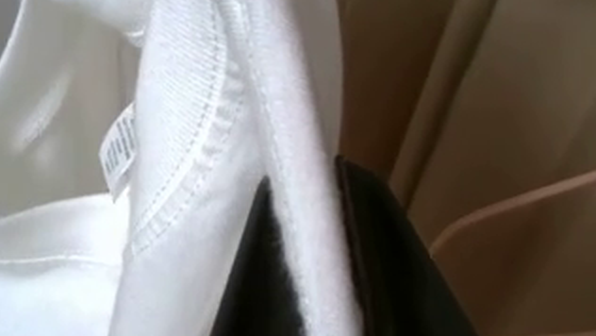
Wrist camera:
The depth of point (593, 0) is 22.6 inches.
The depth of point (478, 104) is 26.7 inches.
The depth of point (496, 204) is 28.8 inches.
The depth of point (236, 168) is 5.2 inches.
